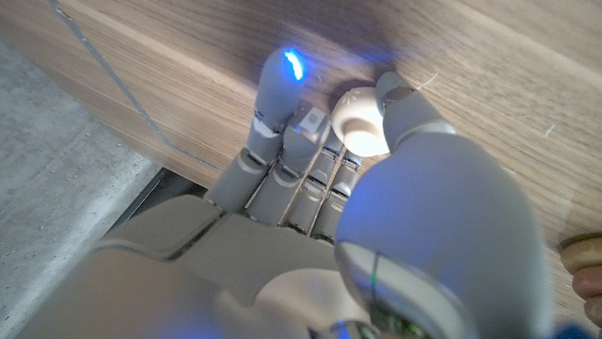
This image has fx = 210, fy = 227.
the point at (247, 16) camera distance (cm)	10.3
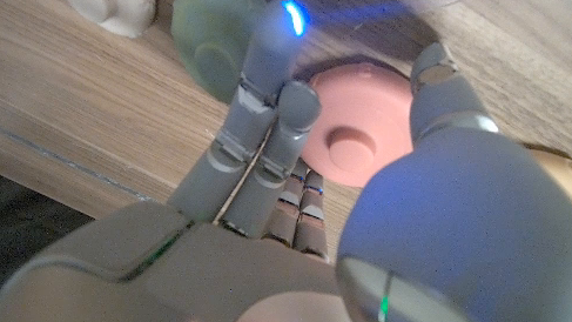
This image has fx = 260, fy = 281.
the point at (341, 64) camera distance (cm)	14.1
